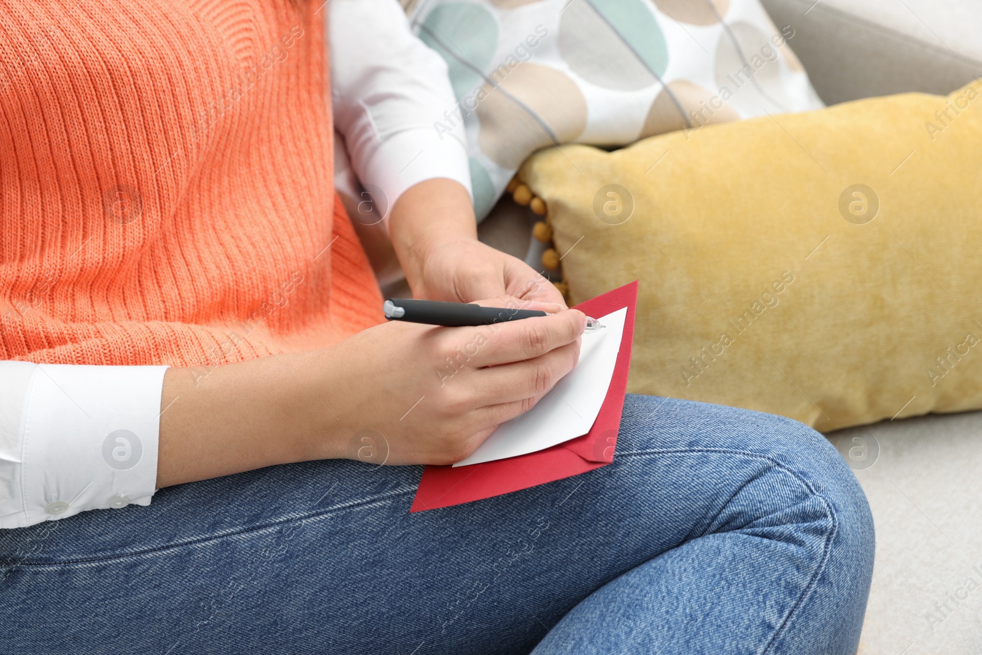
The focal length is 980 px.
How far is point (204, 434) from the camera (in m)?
0.630
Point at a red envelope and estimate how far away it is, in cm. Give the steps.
Pixel: (549, 458)
Opposite edges: (410, 511), (636, 302)
Apparent span = sqrt((636 - 410)^2 + (511 - 302)^2) = 308 px
Actual span: about 19.2 cm
Depth = focal length * actual span / apparent span = 980 * 19.2 / 308 = 61.1 cm
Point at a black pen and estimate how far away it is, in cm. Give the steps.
Pixel: (461, 313)
Opposite edges: (382, 309), (602, 325)
Apparent span = sqrt((602 - 382)^2 + (325 - 309)^2) = 221 px
Actual span: about 13.4 cm
Depth = focal length * actual span / apparent span = 980 * 13.4 / 221 = 59.4 cm
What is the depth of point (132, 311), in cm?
70.8
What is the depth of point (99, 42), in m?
0.665
